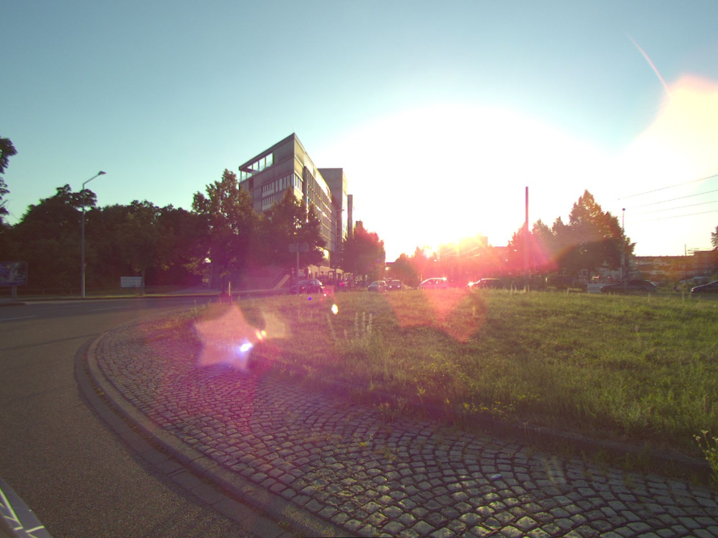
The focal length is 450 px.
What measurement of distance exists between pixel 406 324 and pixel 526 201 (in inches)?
1182

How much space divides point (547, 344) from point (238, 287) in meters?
69.3

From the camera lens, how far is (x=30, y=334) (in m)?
11.8

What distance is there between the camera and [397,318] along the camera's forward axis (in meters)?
11.3

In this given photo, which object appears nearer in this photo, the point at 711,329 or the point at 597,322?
the point at 711,329

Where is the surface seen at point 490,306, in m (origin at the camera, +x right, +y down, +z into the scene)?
(4.29, 1.21, 14.67)

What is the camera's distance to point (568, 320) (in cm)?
1065

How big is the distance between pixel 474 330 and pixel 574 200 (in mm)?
69918

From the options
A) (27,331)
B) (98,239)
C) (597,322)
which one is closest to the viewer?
(597,322)

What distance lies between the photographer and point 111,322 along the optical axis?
49.9 feet

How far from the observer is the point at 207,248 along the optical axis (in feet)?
151

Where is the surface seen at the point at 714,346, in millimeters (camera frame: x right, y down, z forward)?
(5213, 1111, 6628)

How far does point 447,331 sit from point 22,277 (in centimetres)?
5446

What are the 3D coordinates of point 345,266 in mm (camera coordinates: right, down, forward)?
(-2432, -383, 79938)

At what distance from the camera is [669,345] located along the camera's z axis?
7.33 meters

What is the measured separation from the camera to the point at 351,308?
50.8ft

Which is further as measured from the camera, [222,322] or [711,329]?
[222,322]

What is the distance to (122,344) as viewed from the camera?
929 centimetres

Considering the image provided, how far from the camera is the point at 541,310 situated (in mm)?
12977

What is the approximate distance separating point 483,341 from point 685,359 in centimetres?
296

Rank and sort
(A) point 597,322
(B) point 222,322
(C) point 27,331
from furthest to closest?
(C) point 27,331 → (B) point 222,322 → (A) point 597,322

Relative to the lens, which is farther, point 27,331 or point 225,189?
point 225,189

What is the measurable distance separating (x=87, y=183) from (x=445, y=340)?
129 ft
